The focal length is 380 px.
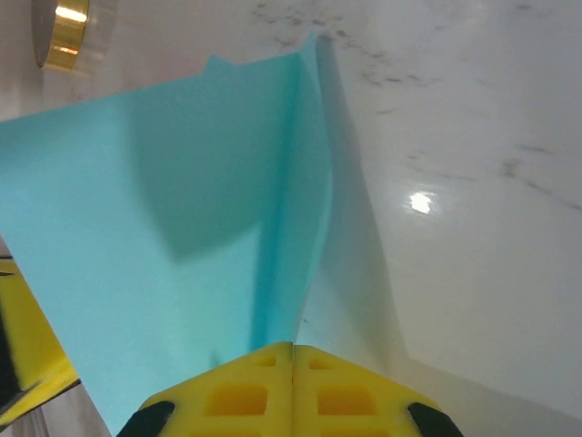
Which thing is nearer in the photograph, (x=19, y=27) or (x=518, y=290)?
(x=518, y=290)

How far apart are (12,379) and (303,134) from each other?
0.366 feet

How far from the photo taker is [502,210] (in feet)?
0.225

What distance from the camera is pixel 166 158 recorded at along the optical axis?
100mm

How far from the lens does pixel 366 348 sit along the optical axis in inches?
3.62

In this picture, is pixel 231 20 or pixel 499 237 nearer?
pixel 499 237

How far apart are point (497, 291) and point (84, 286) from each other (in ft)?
0.335

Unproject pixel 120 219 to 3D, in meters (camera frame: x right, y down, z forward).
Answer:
(-0.047, 0.000, 0.102)

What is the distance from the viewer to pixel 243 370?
0.249 ft

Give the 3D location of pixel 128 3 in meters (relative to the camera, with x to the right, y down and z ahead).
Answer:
(-0.096, -0.128, 0.221)

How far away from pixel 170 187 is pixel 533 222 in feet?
0.276

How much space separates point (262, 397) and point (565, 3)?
0.281 feet

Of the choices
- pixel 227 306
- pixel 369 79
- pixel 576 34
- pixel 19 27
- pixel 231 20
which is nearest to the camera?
pixel 576 34

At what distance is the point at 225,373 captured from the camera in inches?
2.94

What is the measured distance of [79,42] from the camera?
305 millimetres

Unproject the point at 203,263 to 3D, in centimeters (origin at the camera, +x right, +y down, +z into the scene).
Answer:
(-2.5, 1.3, 10.9)

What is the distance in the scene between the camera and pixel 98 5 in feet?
0.887

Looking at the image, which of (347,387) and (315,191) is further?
(315,191)

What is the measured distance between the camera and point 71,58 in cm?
31.4

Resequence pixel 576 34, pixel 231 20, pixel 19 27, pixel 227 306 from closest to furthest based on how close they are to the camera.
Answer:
pixel 576 34, pixel 227 306, pixel 231 20, pixel 19 27

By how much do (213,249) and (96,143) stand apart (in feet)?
0.136

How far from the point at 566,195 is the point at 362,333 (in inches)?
2.08

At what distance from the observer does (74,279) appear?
103 mm
